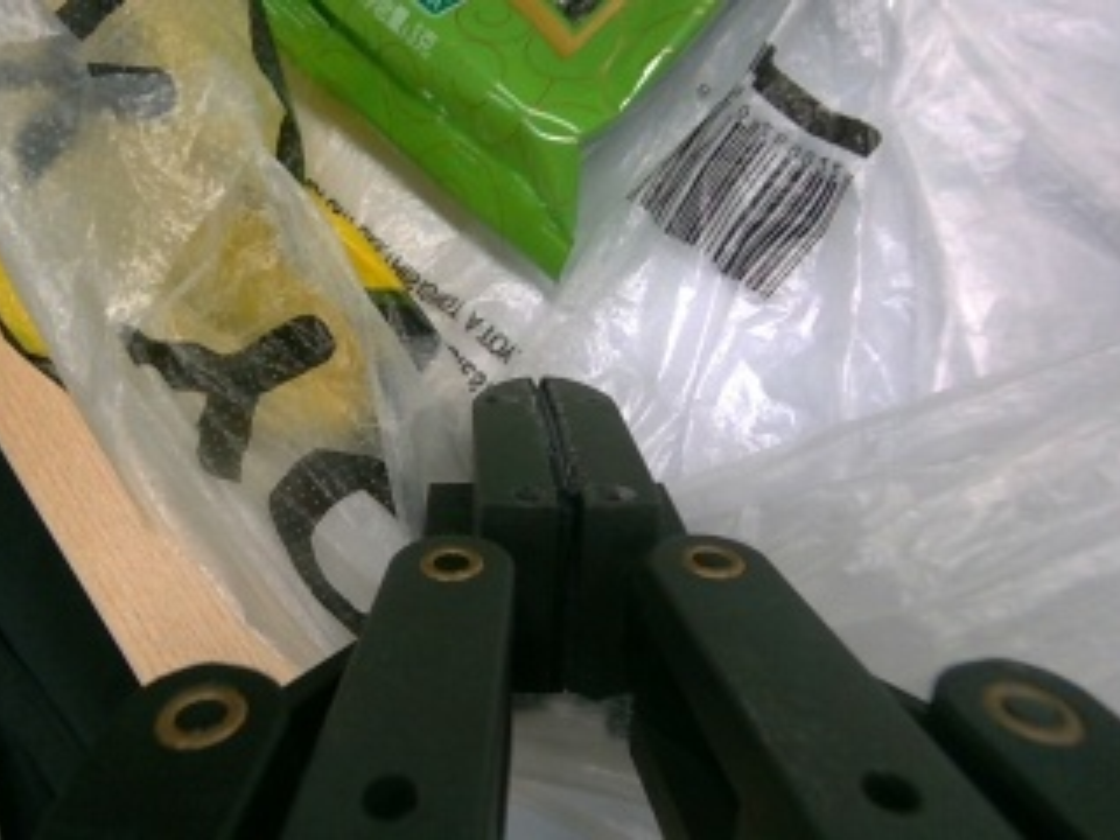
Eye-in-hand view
If this photo were rotated a quarter turn anticlockwise, which part would the barcode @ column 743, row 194 end up in, top or bottom?
=> top
To switch this shot from landscape to portrait, suppose you rotate it a quarter turn to the left, counterclockwise. Would the barcode then sit above or below the green snack packet @ column 491, row 82?
=> above
